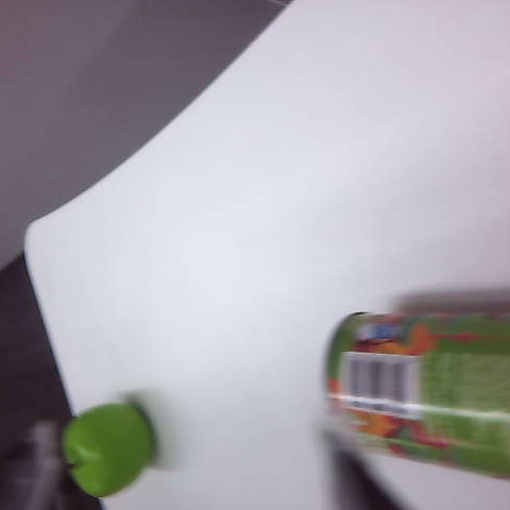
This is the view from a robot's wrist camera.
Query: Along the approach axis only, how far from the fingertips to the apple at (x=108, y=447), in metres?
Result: Along where the gripper points, the separation between its tips and the apple at (x=108, y=447) is 0.21 m.
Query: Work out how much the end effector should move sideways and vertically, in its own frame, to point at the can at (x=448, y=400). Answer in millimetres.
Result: The in-plane displacement from the gripper axis to the can at (x=448, y=400) amounts to 93 mm right and 61 mm down.
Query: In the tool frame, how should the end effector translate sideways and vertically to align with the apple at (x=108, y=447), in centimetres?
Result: To line the gripper up with the apple at (x=108, y=447) in its own frame, it should move 9 cm left and 29 cm down.
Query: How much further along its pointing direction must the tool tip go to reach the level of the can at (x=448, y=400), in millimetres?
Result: The approach-axis offset between the TCP and the can at (x=448, y=400) is 67 mm.
